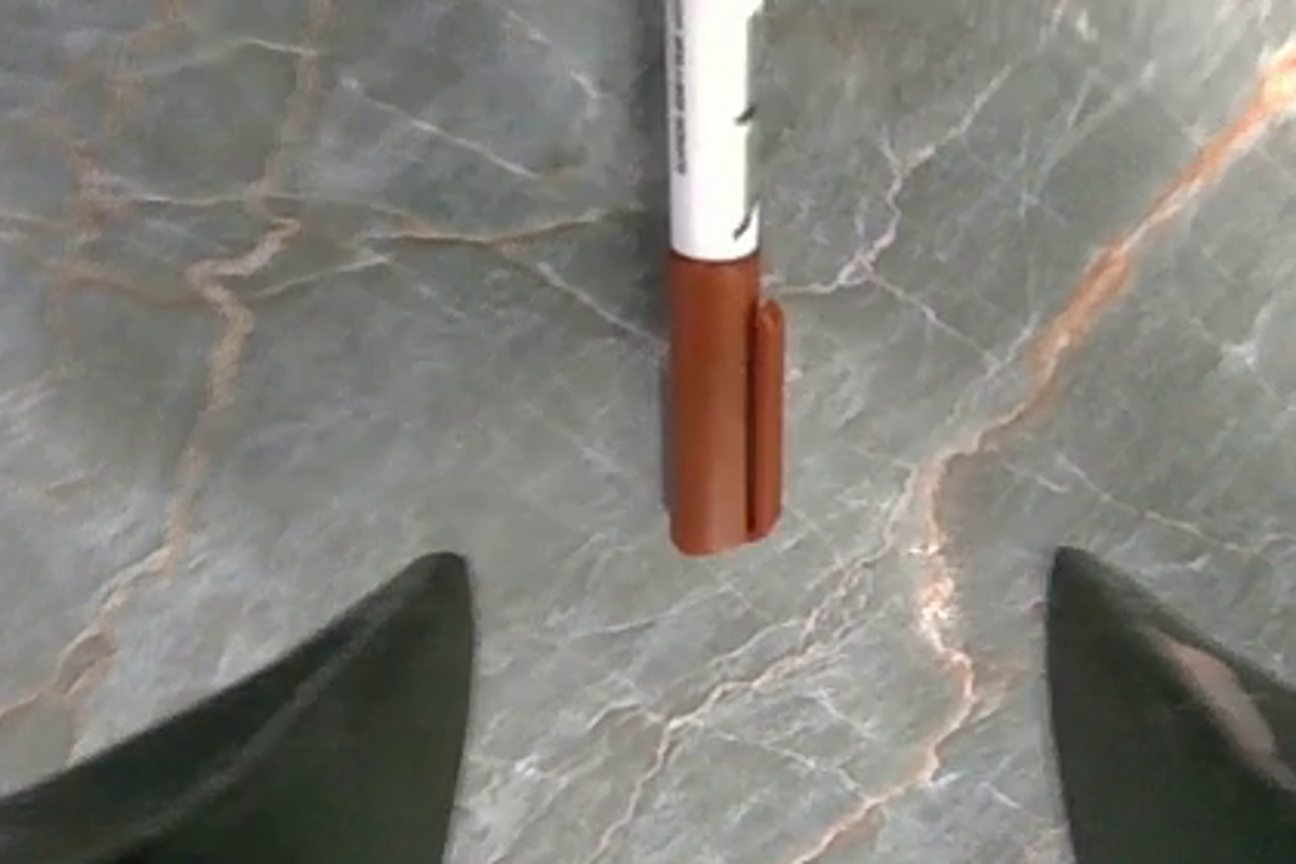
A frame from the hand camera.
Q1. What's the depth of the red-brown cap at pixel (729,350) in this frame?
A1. It's 16.1 cm away.

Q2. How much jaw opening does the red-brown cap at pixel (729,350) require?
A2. Looks like 1.4 cm.

